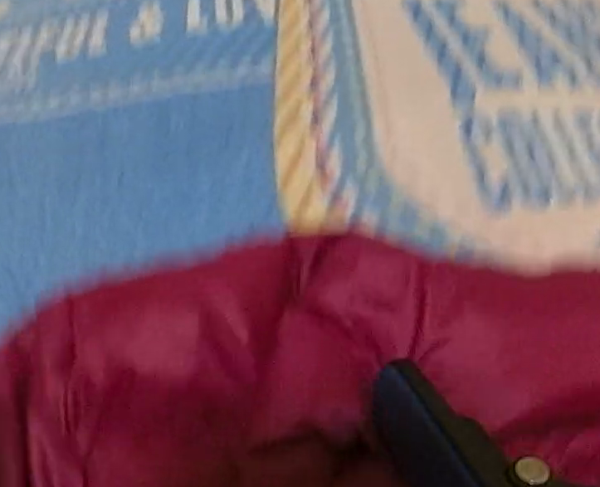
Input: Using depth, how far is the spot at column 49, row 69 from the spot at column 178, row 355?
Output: My estimate is 20.4 cm.
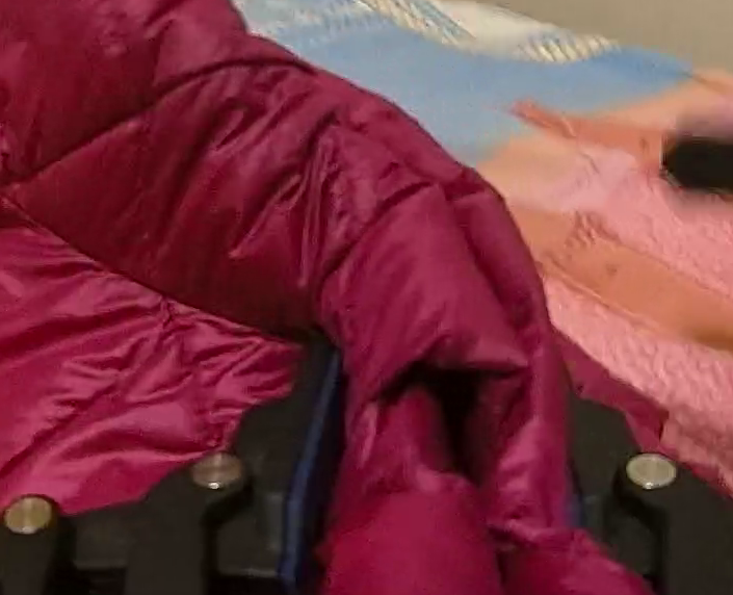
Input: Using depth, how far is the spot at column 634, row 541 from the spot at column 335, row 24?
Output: My estimate is 54.6 cm.
